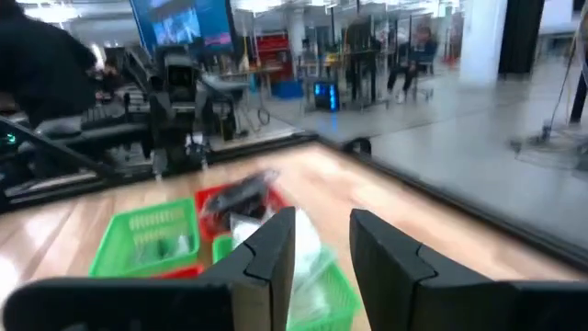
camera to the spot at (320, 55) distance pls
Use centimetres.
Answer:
505.9 centimetres from the camera.
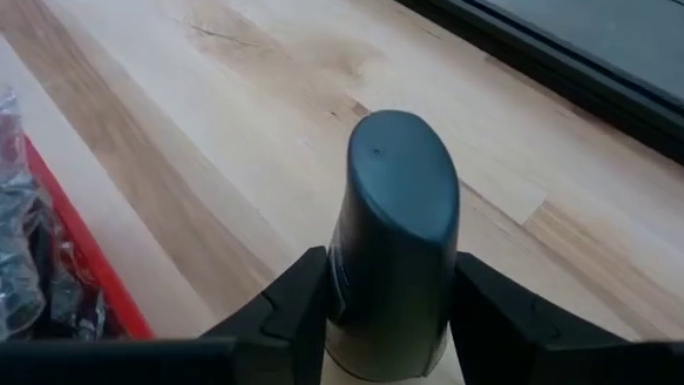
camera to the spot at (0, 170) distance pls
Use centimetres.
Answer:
12.3 centimetres from the camera.
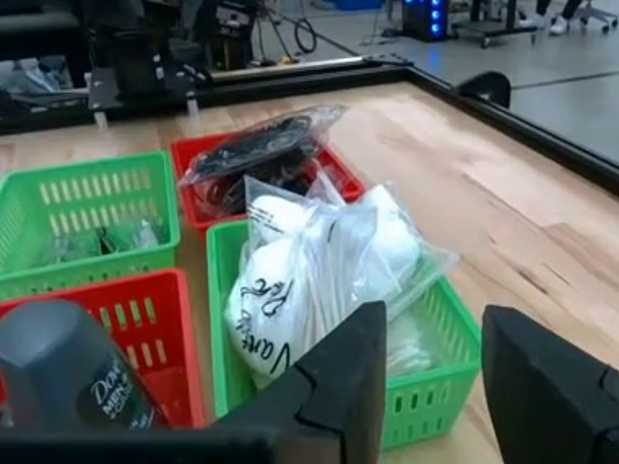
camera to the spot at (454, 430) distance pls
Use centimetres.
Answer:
24.7 centimetres from the camera.
